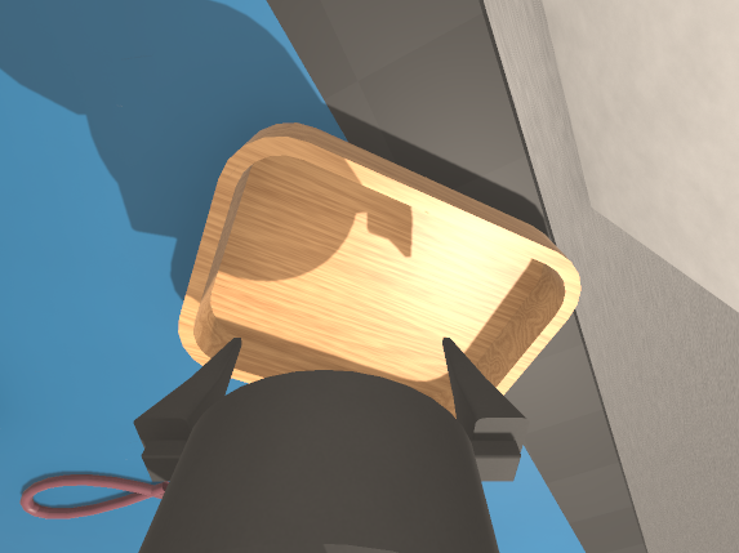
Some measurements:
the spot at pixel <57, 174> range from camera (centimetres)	17.0
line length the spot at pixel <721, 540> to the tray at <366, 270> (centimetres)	267.7
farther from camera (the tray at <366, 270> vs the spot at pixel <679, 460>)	spot at pixel <679, 460>
